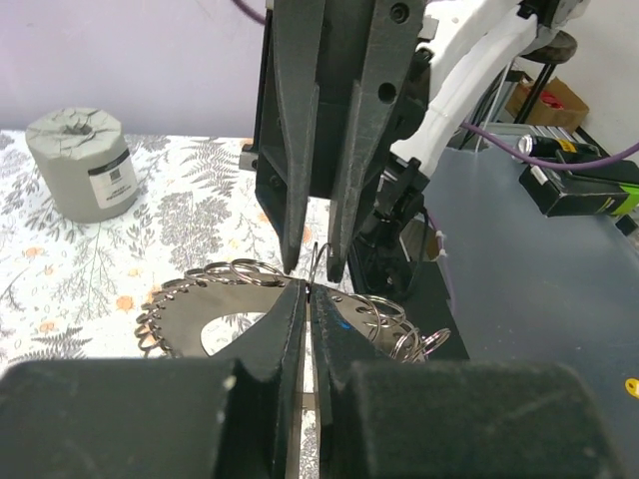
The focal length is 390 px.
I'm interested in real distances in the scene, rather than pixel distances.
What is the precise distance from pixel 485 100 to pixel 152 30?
22.75 inches

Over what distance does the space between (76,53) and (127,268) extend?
14.23 inches

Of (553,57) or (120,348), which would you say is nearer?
(120,348)

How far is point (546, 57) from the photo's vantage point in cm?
155.4

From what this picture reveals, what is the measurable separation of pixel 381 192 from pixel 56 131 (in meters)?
0.402

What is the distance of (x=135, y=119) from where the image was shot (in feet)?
2.238

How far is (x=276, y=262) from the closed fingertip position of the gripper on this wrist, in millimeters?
382

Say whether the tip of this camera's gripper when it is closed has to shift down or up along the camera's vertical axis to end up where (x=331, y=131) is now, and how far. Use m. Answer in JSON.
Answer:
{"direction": "up", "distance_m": 0.068}

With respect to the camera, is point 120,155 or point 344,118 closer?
point 344,118

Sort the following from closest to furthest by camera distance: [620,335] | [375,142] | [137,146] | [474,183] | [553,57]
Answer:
[375,142] < [620,335] < [137,146] < [474,183] < [553,57]

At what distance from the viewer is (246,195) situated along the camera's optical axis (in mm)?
605

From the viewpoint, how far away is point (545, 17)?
1.307 ft

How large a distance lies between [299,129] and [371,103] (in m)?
0.031

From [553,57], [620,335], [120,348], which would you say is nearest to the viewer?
[120,348]

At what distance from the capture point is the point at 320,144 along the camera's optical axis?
0.580 ft

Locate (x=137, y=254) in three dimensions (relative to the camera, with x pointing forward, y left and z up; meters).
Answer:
(0.504, 0.225, -0.015)

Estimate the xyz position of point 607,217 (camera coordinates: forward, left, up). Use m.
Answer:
(0.696, -0.533, 0.047)

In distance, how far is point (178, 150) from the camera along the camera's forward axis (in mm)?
654

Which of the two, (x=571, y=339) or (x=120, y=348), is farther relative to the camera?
(x=571, y=339)

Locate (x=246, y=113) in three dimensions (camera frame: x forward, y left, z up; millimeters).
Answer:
(704, 118, 234)

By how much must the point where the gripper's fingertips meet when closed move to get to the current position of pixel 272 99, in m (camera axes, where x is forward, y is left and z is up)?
(0.031, 0.017, 0.084)

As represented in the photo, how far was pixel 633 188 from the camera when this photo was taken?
66.7 centimetres

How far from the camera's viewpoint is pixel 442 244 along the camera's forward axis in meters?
0.588

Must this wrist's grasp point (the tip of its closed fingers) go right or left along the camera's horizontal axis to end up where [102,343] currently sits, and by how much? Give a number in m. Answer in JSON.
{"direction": "left", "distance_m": 0.226}

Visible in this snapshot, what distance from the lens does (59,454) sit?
1.13 inches

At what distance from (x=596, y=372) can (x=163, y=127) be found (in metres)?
0.757

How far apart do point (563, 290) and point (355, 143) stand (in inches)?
21.80
